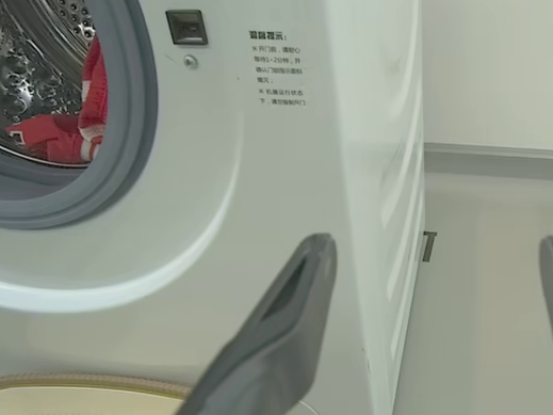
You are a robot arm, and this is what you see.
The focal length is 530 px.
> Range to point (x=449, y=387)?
~23.0 inches
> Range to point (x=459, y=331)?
~25.6 inches
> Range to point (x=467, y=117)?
~34.3 inches
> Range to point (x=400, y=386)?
~23.7 inches
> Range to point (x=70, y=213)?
~17.2 inches
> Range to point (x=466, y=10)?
~30.0 inches
